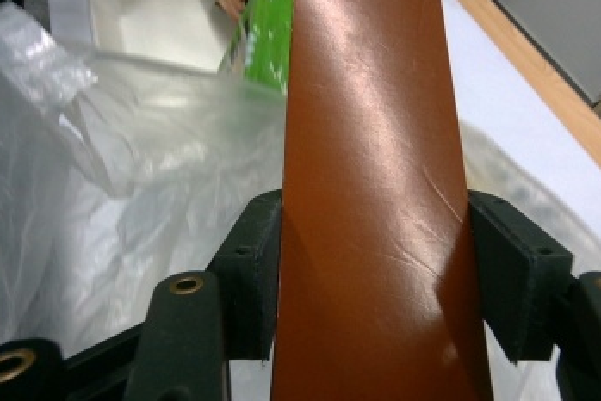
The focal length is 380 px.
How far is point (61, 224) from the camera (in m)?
0.255
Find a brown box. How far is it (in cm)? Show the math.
Position in the image: (374, 160)
Endpoints: (283, 194), (467, 194)
Span in pixels = 467 - 283 = 184 px
Actual span ≈ 4.6 cm
Depth = focal length * actual span / span in pixels = 380 * 4.6 / 184 = 9.5 cm
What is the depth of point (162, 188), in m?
0.289
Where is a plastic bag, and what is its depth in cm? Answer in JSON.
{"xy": [107, 176], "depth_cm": 27.9}
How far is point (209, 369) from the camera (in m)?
0.049
